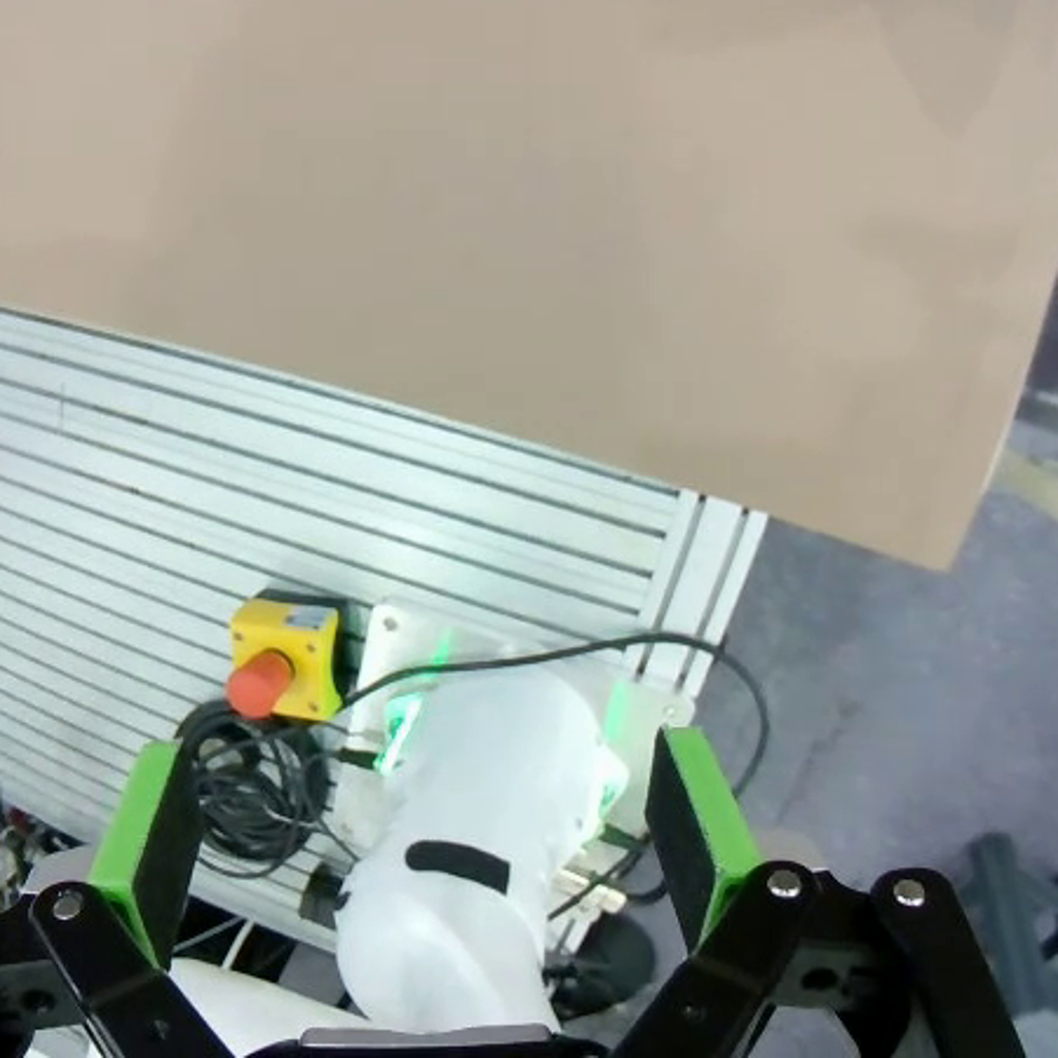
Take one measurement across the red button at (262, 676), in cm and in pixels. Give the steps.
Real size ≈ 5.0 cm
Edges: (240, 711), (278, 652)
Apparent size = sqrt((278 - 240)^2 + (711 - 652)^2) = 70 px
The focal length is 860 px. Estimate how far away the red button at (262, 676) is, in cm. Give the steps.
Distance from the camera = focal length * real size / apparent size = 860 * 5.0 / 70 = 61.4 cm
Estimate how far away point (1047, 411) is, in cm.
108.4
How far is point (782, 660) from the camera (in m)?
1.320
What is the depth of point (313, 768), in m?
0.685
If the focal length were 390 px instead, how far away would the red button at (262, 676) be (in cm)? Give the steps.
Distance from the camera = focal length * real size / apparent size = 390 * 5.0 / 70 = 27.9 cm
